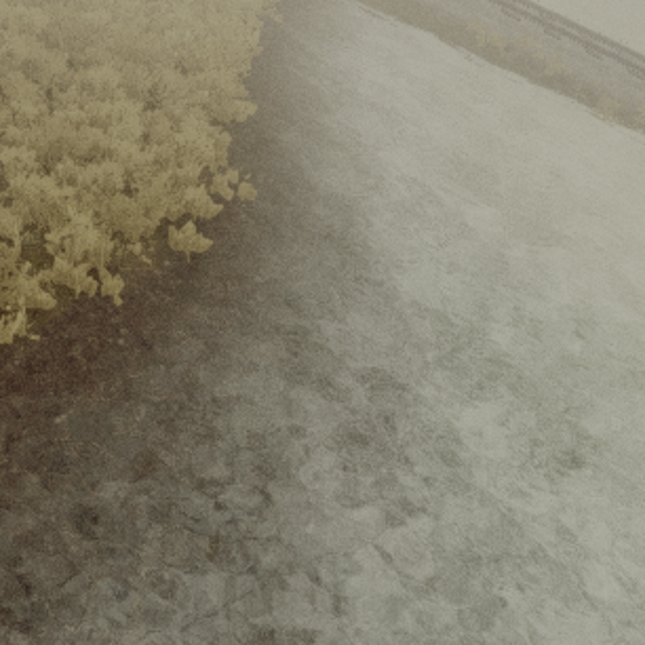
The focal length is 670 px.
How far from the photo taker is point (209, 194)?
30.4 ft

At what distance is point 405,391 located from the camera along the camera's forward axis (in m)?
8.27

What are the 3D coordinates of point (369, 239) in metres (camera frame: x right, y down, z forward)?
(0.70, -1.28, 10.19)

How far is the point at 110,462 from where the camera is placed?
603 centimetres

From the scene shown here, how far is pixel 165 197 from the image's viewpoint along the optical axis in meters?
7.94

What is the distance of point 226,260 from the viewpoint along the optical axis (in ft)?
27.8

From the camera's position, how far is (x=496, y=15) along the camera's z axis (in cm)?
1958

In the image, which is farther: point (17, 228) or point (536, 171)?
point (536, 171)

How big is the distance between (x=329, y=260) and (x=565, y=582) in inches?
189

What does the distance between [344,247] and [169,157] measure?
9.13 ft

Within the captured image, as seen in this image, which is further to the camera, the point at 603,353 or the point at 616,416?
the point at 603,353

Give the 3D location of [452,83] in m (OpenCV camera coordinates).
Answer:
(3.18, -5.97, 16.60)

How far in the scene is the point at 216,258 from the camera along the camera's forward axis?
843 centimetres

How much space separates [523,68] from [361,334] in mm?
13550

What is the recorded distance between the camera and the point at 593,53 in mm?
20195

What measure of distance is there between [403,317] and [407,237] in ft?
6.42

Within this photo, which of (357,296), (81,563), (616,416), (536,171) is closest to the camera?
(81,563)

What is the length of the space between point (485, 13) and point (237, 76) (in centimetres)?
1113

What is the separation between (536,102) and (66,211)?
14.9 meters

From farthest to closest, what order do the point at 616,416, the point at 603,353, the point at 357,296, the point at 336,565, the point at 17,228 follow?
the point at 603,353 → the point at 616,416 → the point at 357,296 → the point at 17,228 → the point at 336,565

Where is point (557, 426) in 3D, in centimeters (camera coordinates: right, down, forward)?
(303, 133, 904)

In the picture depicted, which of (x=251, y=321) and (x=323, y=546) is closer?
(x=323, y=546)

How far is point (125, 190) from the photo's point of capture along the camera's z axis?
28.2 feet
